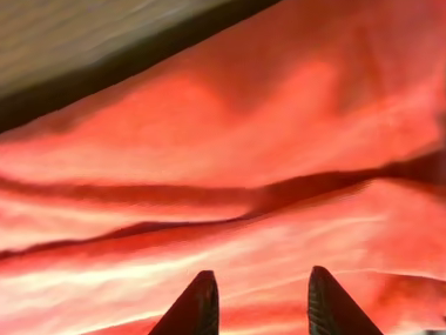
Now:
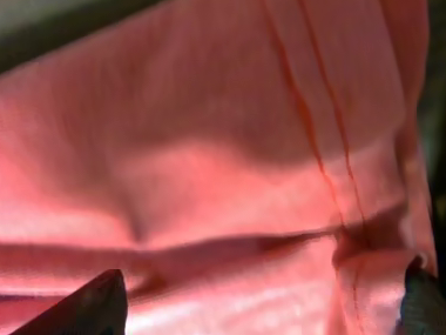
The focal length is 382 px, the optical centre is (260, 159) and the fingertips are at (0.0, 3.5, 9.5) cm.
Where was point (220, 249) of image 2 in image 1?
[305, 186]
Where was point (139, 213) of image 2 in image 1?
[252, 153]
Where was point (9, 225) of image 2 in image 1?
[159, 169]
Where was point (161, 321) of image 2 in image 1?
[261, 240]
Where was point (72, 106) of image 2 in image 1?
[217, 76]
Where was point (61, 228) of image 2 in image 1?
[192, 172]
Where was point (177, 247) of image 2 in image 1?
[273, 184]
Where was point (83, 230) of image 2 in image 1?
[207, 172]
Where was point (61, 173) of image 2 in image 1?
[204, 123]
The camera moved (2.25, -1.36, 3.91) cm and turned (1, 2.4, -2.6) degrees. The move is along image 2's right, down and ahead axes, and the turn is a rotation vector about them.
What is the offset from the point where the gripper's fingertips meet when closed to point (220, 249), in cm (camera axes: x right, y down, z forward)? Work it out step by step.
In image 1: (305, 186)
Lens distortion: small
With the camera's turn undone = (305, 186) rotated by (-1, -2.4, 2.6) degrees = (287, 194)
Shift in x = 287 − 220 = 67 px
Pixels from centre = 287 − 260 = 27 px
Depth = (focal length × move right − pixels from centre × move ahead) / shift = (382 × 2.25 − 27 × 3.91) / 67 = (859.5 − 105.57) / 67 = 753.93 / 67 = 11.3 cm
Right of the camera = (x − centre x) × depth / focal length = (220 − 260) × 11.3 / 382 = -1.2 cm
Down from the camera = (y − centre y) × depth / focal length = (249 − 159) × 11.3 / 382 = 2.7 cm
Offset = (right, down, depth) − fingertips = (-1.2, 2.7, 11.3) − (0.0, 3.5, 9.5) = (-1.2, -0.8, 1.8) cm
Would the fingertips close on that exact spot? no
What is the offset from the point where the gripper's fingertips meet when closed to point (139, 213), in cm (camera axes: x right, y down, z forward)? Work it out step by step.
In image 1: (252, 153)
Lens distortion: small
With the camera's turn undone = (252, 153) rotated by (-1, -2.4, 2.6) degrees = (236, 159)
Shift in x = 236 − 139 = 97 px
Pixels from centre = 236 − 260 = -24 px
Depth = (focal length × move right − pixels from centre × move ahead) / shift = (382 × 2.25 − (-24) × 3.91) / 97 = (859.5 − (-93.84)) / 97 = 953.34 / 97 = 9.8 cm
Right of the camera = (x − centre x) × depth / focal length = (139 − 260) × 9.8 / 382 = -3.1 cm
Down from the camera = (y − centre y) × depth / focal length = (213 − 159) × 9.8 / 382 = 1.4 cm
Offset = (right, down, depth) − fingertips = (-3.1, 1.4, 9.8) − (0.0, 3.5, 9.5) = (-3.1, -2.1, 0.3) cm
Would the fingertips close on that exact spot? maybe
